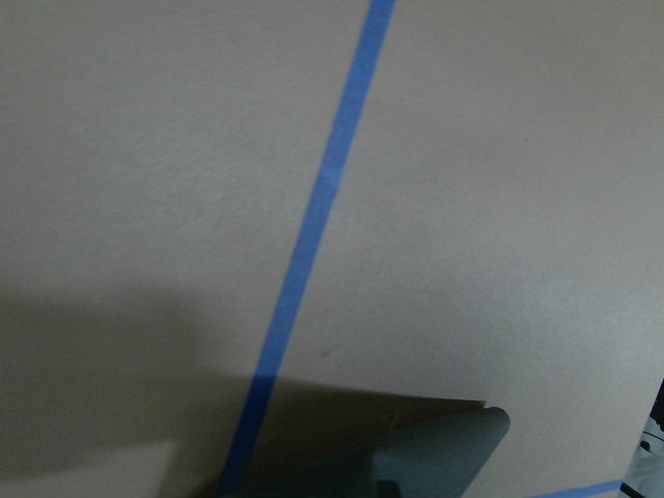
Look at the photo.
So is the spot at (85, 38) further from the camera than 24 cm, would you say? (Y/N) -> N.
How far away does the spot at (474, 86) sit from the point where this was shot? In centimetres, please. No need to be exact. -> About 22 cm.
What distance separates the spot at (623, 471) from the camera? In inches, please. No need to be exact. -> About 16 in.
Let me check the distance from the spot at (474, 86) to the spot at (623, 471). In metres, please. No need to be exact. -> About 0.38 m.
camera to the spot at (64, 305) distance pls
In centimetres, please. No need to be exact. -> About 16 cm.
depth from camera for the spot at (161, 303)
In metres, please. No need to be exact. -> About 0.17 m.
